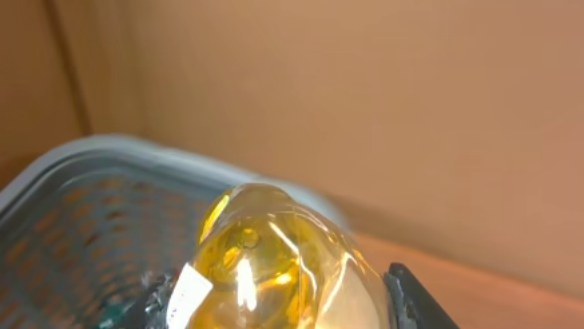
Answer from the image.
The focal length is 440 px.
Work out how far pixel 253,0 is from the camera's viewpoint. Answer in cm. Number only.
50
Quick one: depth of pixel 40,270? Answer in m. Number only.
0.42
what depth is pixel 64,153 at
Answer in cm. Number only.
41
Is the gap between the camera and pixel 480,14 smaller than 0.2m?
no
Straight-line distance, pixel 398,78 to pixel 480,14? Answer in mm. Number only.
114
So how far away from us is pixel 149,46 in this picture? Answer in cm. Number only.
60
